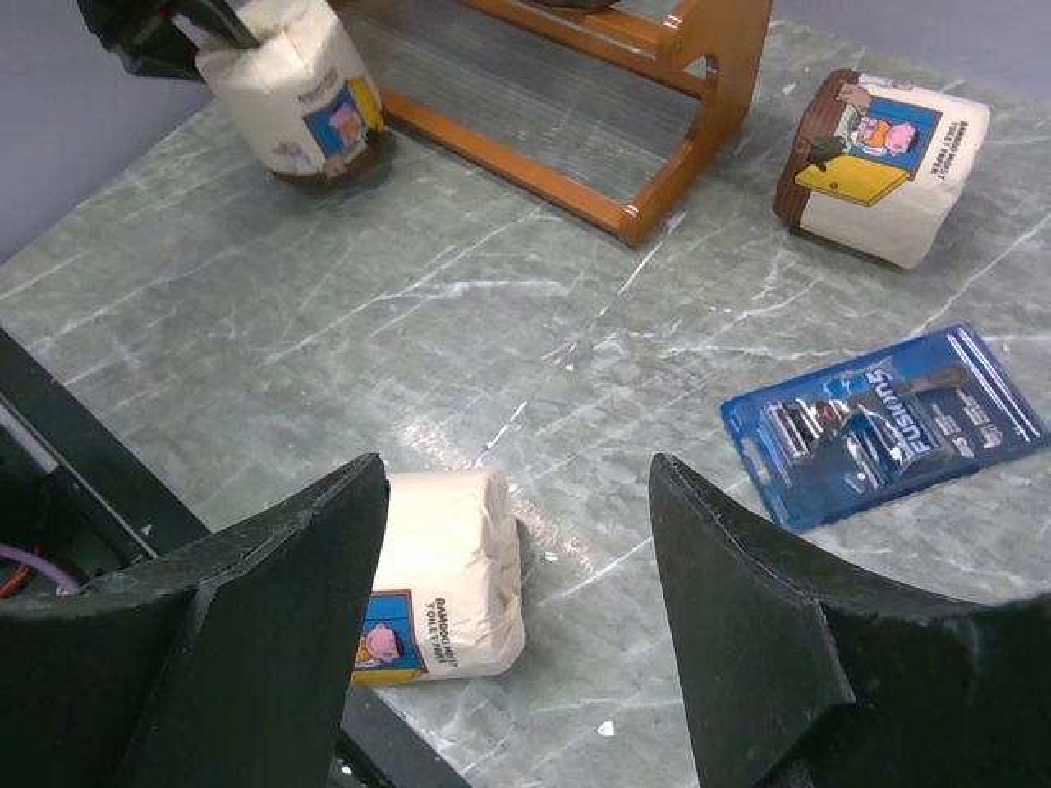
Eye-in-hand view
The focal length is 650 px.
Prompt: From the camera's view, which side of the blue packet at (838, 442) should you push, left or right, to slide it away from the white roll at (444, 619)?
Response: Left

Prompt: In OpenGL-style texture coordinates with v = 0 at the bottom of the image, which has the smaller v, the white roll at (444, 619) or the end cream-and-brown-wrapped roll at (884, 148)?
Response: The white roll

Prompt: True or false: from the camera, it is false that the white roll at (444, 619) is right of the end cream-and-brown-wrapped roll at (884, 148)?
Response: True

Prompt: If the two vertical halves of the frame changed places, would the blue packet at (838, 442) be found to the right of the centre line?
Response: No

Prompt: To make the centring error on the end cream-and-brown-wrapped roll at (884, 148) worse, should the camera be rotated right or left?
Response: Left

